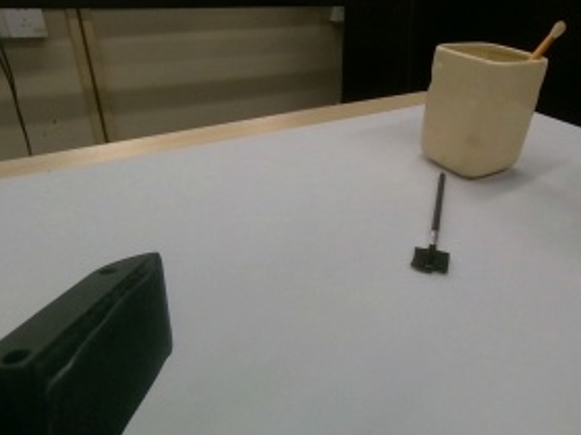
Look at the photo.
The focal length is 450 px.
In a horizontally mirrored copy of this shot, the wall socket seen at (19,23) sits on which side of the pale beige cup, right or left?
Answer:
Right.
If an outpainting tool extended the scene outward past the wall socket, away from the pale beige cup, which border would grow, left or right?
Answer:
Left.
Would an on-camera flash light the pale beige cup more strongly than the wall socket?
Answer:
Yes.
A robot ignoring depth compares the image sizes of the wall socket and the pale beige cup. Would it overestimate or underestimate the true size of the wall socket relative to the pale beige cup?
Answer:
Underestimate.
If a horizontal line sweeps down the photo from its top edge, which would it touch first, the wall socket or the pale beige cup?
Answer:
The wall socket.
